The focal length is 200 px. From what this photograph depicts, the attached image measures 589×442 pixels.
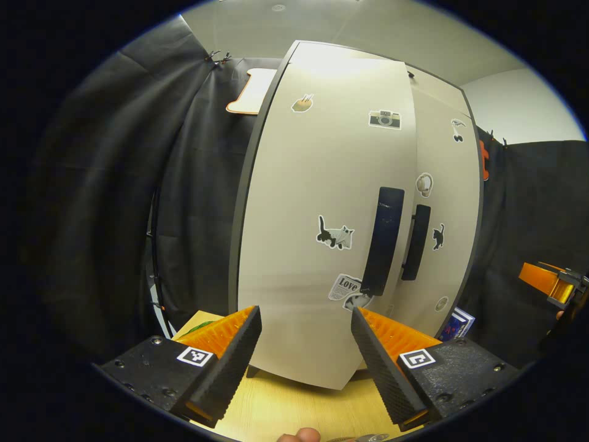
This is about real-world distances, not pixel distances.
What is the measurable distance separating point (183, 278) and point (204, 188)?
0.393 metres

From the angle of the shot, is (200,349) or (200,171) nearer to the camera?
(200,349)

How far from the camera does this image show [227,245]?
2.229 feet

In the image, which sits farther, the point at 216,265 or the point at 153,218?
the point at 216,265

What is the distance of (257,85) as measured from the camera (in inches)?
24.94

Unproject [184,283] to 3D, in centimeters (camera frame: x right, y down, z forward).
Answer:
(-43.2, 27.3, 64.5)

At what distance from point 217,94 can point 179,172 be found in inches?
17.40

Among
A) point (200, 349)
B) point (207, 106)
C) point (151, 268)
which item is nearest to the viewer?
point (200, 349)

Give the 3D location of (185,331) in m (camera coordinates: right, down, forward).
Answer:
(-0.415, 0.457, 0.534)

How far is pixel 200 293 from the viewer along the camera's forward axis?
67.8cm

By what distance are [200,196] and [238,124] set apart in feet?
1.108

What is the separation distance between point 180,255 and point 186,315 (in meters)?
0.298

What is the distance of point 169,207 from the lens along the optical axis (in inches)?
23.76

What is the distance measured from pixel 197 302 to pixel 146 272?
0.258m

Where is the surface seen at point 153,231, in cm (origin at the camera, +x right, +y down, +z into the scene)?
(-51.0, 4.0, 57.2)

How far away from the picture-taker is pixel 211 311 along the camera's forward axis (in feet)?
2.263

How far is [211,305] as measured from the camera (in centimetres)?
68.7

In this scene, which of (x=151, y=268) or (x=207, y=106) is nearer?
(x=151, y=268)

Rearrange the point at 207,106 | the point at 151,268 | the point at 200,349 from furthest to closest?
the point at 207,106 > the point at 151,268 > the point at 200,349

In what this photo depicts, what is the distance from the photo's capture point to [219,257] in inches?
26.73

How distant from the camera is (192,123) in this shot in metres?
0.623

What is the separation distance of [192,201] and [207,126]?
347 millimetres

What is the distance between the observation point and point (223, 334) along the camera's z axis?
98 mm
